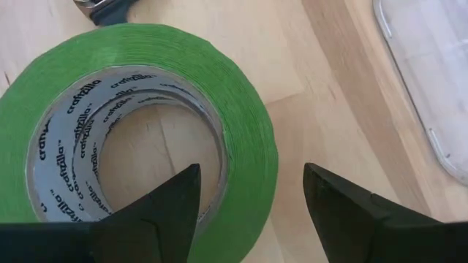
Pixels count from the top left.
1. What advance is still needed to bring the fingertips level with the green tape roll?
~0.4 inches
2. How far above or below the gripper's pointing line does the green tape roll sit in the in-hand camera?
up 2.2 inches
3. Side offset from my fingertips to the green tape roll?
left 1.8 inches
